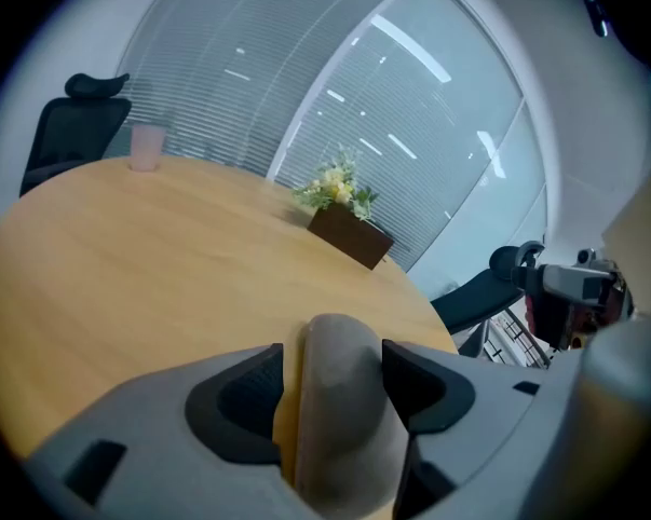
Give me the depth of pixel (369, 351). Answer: It's about 98 millimeters away.
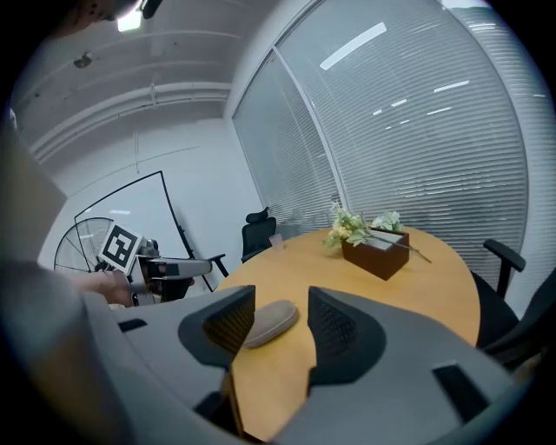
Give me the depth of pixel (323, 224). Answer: It's about 1052 millimeters away.
